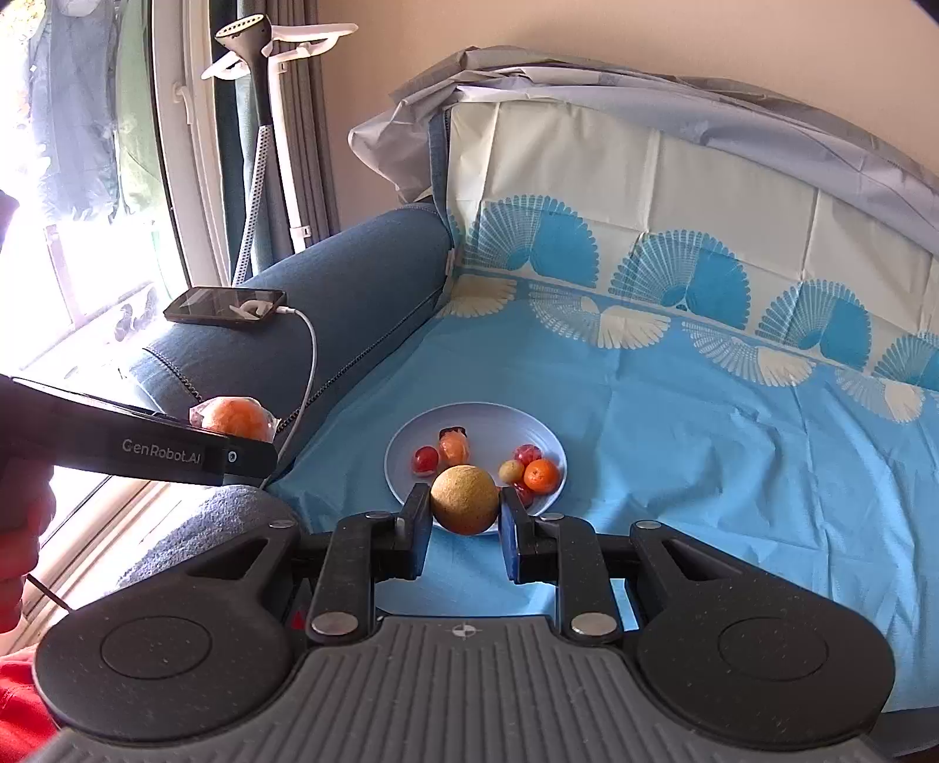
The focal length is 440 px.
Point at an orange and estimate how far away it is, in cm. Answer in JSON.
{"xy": [543, 478], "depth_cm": 44.3}
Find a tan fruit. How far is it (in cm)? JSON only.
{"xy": [464, 493], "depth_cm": 12.7}
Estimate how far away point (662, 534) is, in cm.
8.7
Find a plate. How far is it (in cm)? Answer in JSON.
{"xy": [497, 430], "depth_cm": 53.5}
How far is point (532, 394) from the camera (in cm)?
60.9
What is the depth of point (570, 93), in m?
0.637
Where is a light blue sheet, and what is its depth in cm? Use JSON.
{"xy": [823, 491], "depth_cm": 41.9}
